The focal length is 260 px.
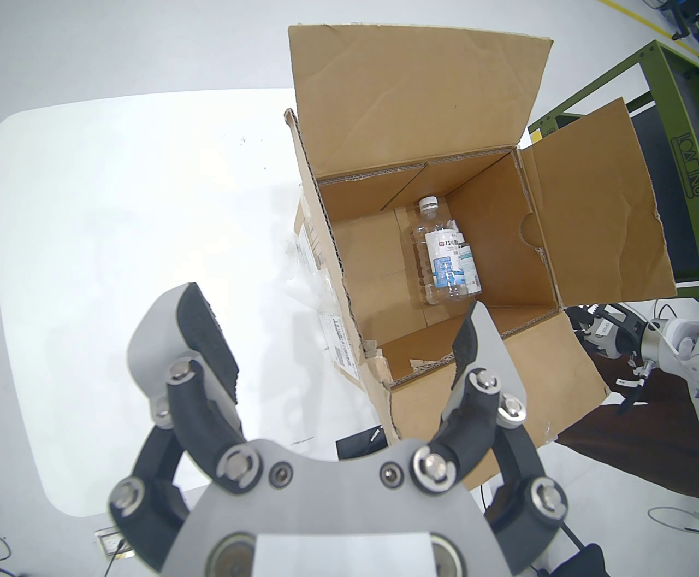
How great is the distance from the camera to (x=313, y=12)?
1.171 m

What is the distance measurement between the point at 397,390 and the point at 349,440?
0.707 ft

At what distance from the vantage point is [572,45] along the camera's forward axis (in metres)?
1.644

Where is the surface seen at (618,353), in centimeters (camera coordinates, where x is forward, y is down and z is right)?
(38.8, 10.1, 45.1)

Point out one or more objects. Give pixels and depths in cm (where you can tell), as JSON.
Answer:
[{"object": "small bottle", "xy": [466, 267], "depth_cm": 45.0}, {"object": "cardboard box", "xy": [414, 109], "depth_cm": 26.0}, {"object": "white tabletop", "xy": [136, 190], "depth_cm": 36.8}, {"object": "large clear bottle", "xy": [436, 258]}]

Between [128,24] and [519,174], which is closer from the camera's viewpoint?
[519,174]

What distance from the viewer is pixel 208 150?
39.8 centimetres

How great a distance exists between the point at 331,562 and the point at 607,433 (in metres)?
0.991

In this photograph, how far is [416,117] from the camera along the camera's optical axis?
26.6 cm

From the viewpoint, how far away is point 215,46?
40.91 inches

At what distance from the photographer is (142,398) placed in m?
0.351

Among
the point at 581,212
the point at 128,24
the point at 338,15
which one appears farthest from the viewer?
the point at 338,15

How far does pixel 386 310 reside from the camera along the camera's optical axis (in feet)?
1.476

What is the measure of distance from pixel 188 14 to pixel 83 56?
468 mm

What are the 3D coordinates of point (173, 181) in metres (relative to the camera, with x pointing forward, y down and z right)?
(0.382, -0.165, -0.250)

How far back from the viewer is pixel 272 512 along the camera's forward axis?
52 millimetres

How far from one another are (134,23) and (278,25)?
611 millimetres

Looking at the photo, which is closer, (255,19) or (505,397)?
(505,397)
